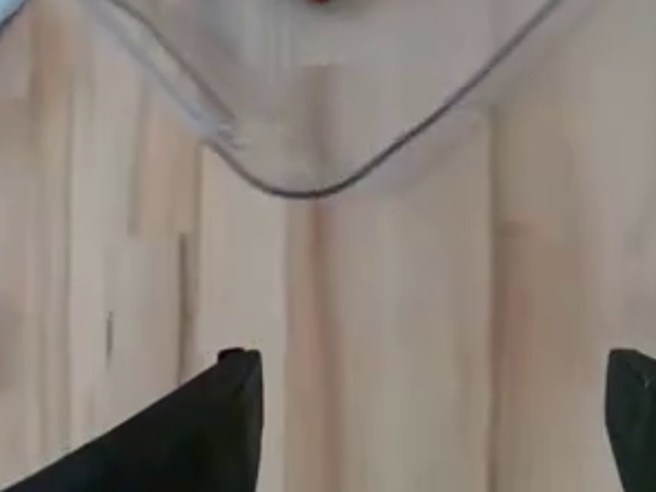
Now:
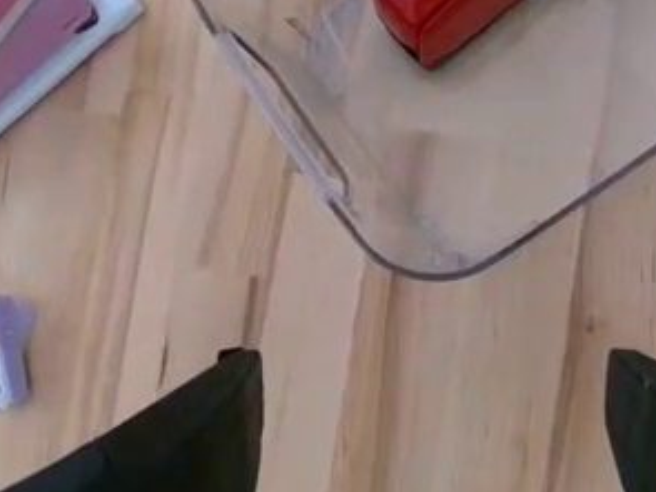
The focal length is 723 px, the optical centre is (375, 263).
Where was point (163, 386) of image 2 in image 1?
[113, 360]
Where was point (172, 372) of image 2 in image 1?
[119, 343]
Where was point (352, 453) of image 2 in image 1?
[302, 392]
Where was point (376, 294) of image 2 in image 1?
[302, 232]
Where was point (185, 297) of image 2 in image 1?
[119, 267]
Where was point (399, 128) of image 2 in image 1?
[299, 65]
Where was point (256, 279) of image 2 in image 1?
[185, 235]
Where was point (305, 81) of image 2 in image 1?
[201, 33]
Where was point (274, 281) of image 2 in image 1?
[202, 235]
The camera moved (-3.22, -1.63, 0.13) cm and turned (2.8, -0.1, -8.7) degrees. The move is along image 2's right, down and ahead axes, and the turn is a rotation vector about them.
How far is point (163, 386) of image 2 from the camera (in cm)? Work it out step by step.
Same point in image 1: (113, 360)
Lens distortion: small
Corrected for the turn = (113, 360) rotated by (-2.8, 0.1, 8.7) degrees = (98, 355)
Parallax in x = 98 - 163 = -65 px
Pixels from centre = 98 - 375 = -277 px
Depth = (focal length * move right - pixels from centre * move ahead) / parallax = (723 * (-3.22) - (-277) * 0.13) / (-65) = (-2328.06 - (-36.01)) / (-65) = -2292.05 / (-65) = 35.3 cm
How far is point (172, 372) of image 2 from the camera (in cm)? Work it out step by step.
Same point in image 1: (119, 343)
Lens distortion: small
Corrected for the turn = (119, 343) rotated by (-2.8, 0.1, 8.7) degrees = (107, 339)
Parallax in x = 107 - 172 = -65 px
Pixels from centre = 107 - 375 = -268 px
Depth = (focal length * move right - pixels from centre * move ahead) / parallax = (723 * (-3.22) - (-268) * 0.13) / (-65) = (-2328.06 - (-34.84)) / (-65) = -2293.22 / (-65) = 35.3 cm
